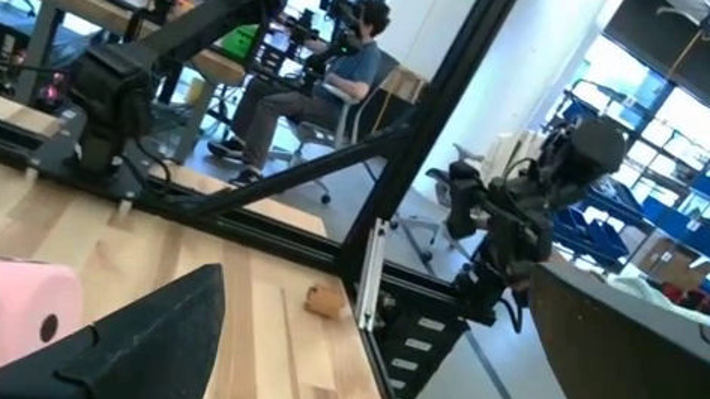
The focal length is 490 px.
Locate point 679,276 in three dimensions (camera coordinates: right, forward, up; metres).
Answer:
(3.194, 4.844, -0.762)

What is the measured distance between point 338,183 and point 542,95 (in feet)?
5.973

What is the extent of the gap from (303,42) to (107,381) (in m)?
2.662

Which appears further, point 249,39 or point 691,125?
point 691,125

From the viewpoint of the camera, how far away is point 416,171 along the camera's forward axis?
0.667 meters

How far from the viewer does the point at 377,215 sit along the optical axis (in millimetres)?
684

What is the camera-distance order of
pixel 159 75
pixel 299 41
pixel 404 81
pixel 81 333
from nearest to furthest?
pixel 81 333 → pixel 159 75 → pixel 299 41 → pixel 404 81

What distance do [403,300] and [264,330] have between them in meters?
0.288

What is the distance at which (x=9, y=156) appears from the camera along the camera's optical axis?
0.545 m

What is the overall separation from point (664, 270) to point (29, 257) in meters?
5.586

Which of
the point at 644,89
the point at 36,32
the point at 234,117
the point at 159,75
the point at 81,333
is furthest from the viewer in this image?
the point at 644,89

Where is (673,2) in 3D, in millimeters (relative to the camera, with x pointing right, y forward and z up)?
(2971, 4591, 1846)

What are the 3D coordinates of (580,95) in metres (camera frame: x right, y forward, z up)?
(2.160, 4.718, 1.003)

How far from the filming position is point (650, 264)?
191.01 inches

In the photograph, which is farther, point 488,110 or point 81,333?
point 488,110

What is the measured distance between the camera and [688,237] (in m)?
4.856

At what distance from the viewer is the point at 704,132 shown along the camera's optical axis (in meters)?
4.822

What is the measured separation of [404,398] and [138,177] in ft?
1.816

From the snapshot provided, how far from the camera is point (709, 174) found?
4.778 metres

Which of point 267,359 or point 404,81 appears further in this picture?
point 404,81

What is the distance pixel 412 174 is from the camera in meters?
0.667

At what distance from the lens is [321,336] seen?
1.837ft

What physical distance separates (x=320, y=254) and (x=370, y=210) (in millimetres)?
98
